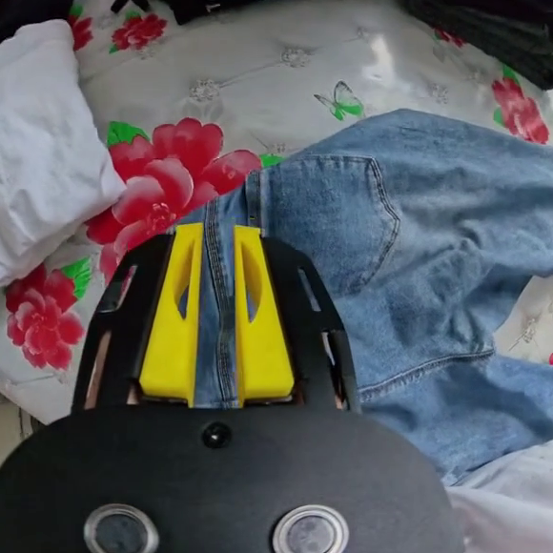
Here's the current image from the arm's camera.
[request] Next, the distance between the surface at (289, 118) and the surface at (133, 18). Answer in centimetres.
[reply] 33.6cm
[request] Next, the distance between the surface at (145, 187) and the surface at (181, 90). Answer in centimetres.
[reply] 14.1cm
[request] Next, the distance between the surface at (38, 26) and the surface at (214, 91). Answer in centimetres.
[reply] 31.4cm
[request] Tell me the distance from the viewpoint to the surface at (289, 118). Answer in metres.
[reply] 0.288m
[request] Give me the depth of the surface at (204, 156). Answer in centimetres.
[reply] 28.0cm
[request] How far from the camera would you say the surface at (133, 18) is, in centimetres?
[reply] 25.9cm
